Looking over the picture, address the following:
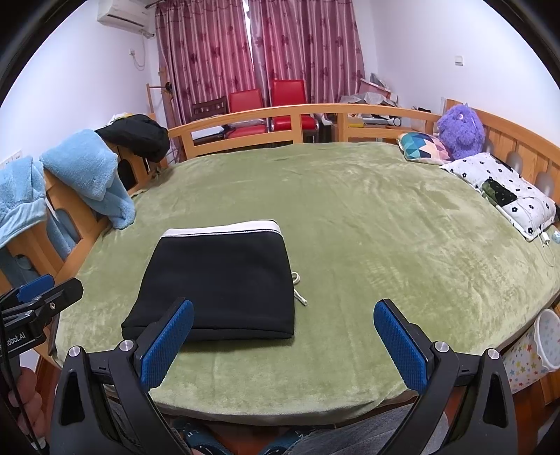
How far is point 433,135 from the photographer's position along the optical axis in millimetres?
1090

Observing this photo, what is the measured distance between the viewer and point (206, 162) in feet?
3.627

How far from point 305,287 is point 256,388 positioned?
0.701ft

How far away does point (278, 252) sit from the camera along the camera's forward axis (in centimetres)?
41.2

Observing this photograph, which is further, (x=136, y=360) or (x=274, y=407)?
(x=274, y=407)

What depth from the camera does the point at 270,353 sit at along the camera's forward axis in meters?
0.311

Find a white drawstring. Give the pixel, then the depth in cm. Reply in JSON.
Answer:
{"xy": [302, 301], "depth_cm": 38.1}

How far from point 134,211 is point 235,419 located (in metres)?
0.825

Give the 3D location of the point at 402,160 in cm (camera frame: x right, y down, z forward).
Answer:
(62.5, -40.9, 96.0)

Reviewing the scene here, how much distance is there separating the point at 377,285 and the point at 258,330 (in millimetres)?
244

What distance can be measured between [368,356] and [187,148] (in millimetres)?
1347

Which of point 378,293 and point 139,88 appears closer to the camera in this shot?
point 378,293

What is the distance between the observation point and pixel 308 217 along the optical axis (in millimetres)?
609

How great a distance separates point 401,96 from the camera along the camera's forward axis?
1.645 metres

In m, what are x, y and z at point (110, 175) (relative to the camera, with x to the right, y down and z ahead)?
(-0.622, -0.228, 0.565)

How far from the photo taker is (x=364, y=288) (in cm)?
39.2

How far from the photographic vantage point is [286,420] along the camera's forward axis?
0.242 meters

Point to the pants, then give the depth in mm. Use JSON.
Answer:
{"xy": [217, 284], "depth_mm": 377}

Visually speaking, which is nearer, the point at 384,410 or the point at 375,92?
the point at 384,410
